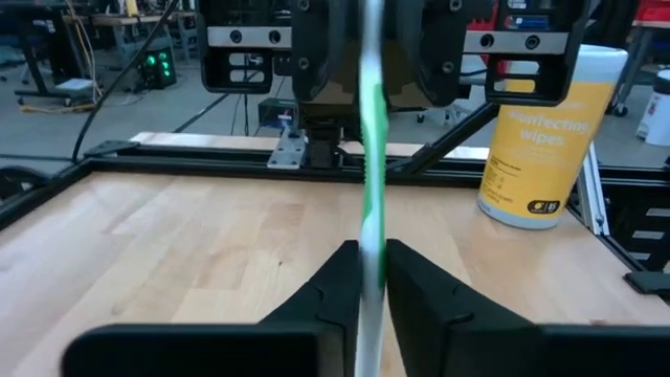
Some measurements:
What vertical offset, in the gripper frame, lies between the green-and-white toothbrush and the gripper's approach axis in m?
0.049 up
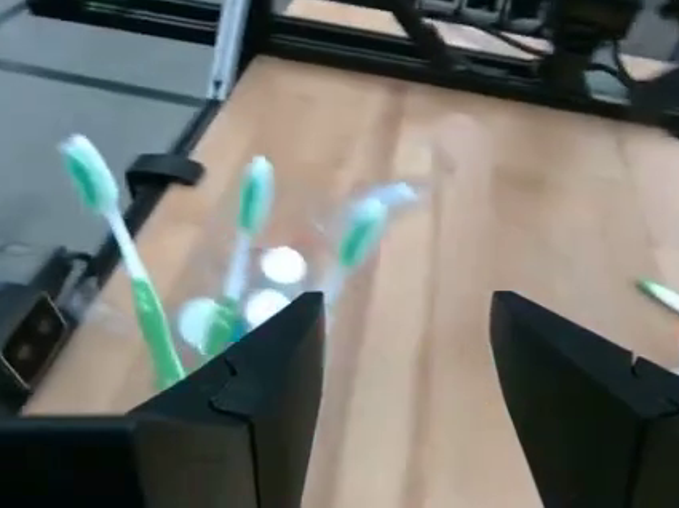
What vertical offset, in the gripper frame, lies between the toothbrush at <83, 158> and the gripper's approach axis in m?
0.007 up
